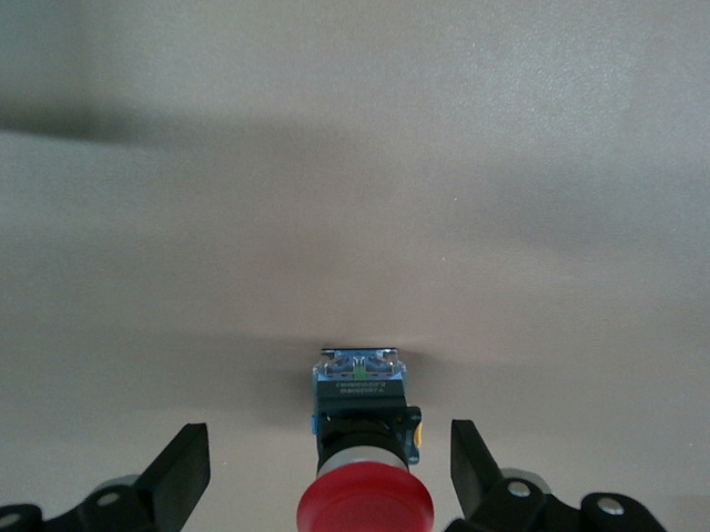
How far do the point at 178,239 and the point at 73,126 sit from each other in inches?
2.02

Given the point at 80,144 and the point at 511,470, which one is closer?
the point at 80,144

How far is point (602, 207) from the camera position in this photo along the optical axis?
16.5 cm

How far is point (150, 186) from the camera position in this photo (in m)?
0.156

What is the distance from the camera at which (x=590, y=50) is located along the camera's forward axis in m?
0.145

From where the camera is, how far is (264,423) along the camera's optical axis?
196 mm

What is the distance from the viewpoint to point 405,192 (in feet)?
0.527

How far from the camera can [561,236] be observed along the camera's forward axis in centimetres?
16.9

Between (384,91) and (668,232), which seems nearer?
(384,91)

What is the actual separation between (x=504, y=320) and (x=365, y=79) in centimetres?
11.0

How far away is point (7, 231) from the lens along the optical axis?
0.160 meters

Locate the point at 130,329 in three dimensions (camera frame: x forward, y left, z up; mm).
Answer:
(177, 94, -24)

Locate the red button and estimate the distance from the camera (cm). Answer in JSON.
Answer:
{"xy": [365, 504], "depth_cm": 12.1}

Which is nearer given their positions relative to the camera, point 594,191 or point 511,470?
point 594,191

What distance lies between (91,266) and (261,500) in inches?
5.37

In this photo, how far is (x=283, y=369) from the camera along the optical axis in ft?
0.610

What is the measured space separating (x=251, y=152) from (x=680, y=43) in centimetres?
15.2

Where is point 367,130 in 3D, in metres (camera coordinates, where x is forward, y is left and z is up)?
(0.152, -0.003, 0.050)
